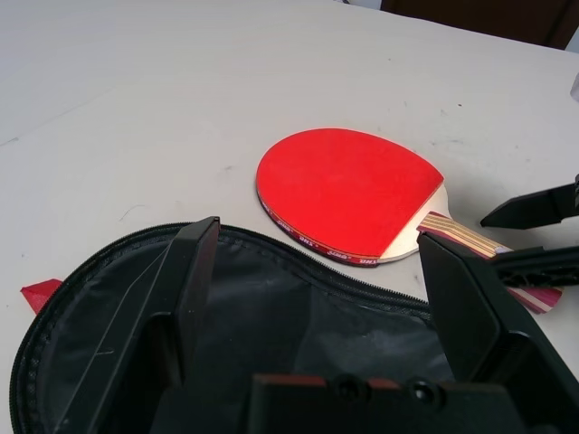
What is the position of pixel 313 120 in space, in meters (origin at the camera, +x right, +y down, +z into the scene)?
(0.027, -0.107, 0.389)

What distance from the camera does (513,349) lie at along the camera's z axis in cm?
7.9

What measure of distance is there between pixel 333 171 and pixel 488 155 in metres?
0.17

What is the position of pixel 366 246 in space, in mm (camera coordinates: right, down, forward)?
(59, 21, 272)

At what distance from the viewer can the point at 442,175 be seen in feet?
1.12

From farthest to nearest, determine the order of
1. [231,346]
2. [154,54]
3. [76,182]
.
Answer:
[154,54] → [76,182] → [231,346]

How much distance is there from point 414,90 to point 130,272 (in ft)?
1.27

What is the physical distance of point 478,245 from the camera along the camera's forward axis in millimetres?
270

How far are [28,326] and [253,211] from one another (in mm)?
170

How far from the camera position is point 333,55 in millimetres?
501

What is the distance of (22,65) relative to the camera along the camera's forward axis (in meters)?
0.46

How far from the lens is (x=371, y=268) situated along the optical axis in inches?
10.56

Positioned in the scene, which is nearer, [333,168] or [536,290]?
[536,290]

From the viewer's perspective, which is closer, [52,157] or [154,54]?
[52,157]

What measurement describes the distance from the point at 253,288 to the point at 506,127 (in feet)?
1.14

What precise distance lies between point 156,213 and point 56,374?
132mm

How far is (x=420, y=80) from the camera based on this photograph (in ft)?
1.53

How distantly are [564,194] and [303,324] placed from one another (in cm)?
21.5

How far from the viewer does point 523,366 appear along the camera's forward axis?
78 mm

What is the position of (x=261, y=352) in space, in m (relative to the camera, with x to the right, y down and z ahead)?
(-0.016, 0.080, 0.215)

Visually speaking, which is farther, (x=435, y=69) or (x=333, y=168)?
(x=435, y=69)

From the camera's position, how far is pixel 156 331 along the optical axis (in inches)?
3.09

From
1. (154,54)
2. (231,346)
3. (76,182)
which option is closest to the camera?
(231,346)
